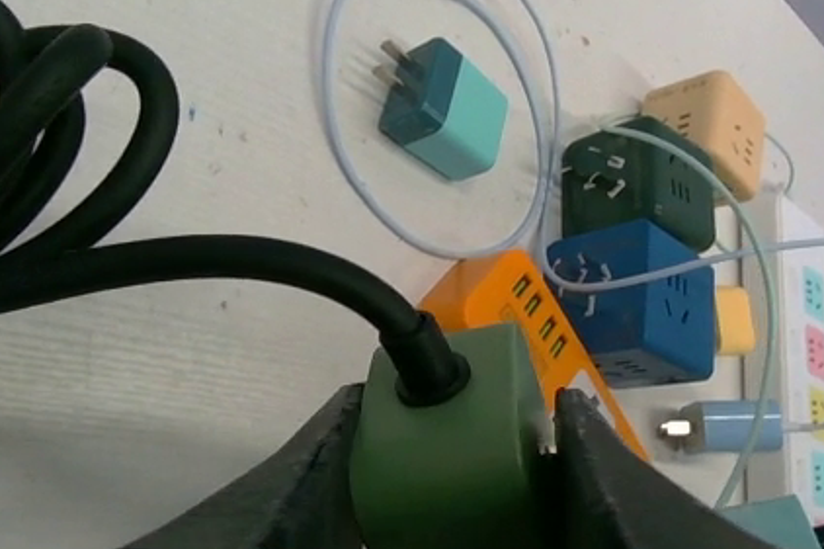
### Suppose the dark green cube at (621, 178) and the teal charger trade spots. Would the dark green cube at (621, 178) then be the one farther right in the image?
No

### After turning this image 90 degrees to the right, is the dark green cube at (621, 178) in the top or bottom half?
Bottom

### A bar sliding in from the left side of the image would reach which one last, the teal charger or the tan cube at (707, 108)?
The tan cube

